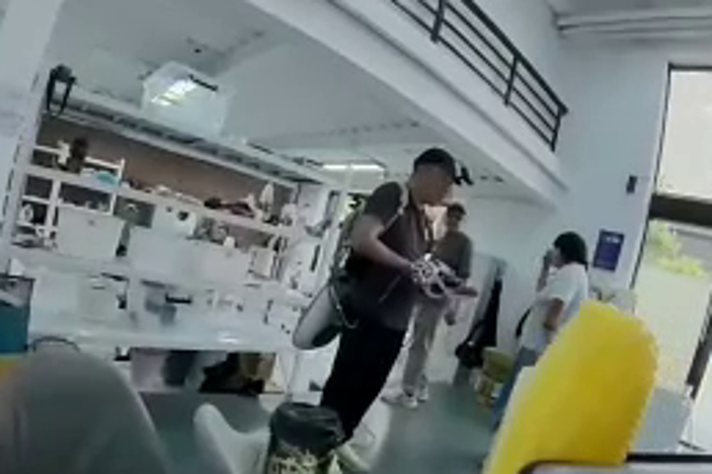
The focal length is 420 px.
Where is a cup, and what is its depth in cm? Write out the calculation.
Location: (299, 445)
Endpoints: (269, 441), (334, 452)
Apparent size = √((334 - 269)² + (452 - 441)²) = 66 px
Real size ≈ 7.3 cm
Depth = focal length · real size / apparent size = 420 · 7.3 / 66 = 46.5 cm
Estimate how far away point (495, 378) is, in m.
3.74
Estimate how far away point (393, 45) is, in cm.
259.0
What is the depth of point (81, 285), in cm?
227.3
